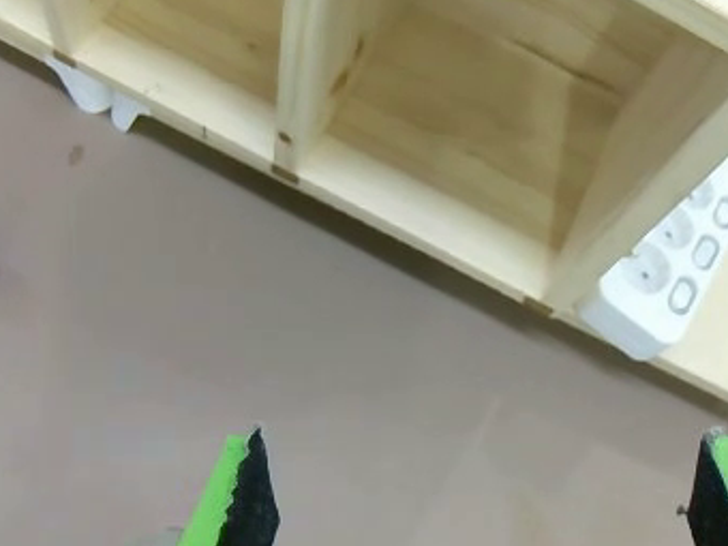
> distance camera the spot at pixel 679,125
About 13.6 inches.
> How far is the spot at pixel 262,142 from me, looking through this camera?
About 20.1 inches.
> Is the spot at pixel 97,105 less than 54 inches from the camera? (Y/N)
Y.
